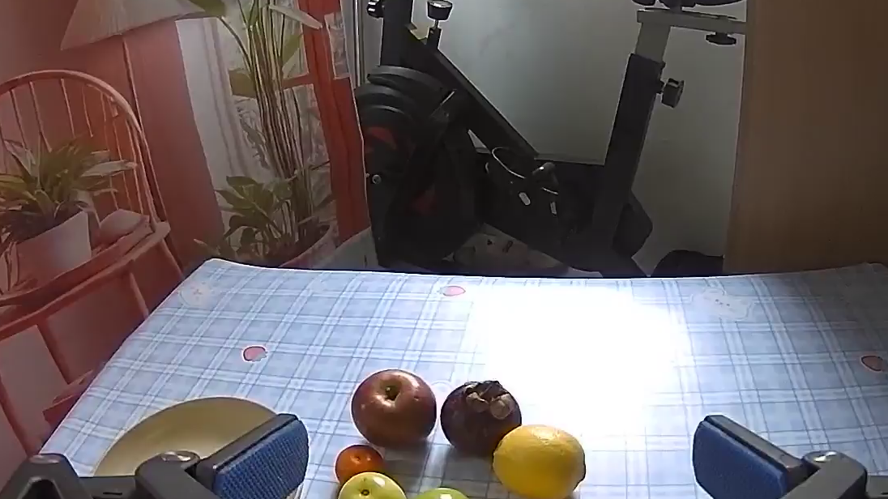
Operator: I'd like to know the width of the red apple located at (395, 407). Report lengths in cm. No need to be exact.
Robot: Close to 7 cm.
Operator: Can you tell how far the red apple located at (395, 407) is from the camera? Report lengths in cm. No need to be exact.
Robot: It's 44 cm away.
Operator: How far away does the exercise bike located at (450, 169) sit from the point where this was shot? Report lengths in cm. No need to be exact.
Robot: The depth is 139 cm.
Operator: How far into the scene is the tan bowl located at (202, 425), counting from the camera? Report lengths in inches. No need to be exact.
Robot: Depth: 19 in.
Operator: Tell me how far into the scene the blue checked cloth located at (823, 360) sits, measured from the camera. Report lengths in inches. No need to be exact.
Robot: Somewhere near 20 in.
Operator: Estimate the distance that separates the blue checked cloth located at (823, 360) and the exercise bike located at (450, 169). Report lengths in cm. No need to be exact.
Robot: Estimated: 102 cm.
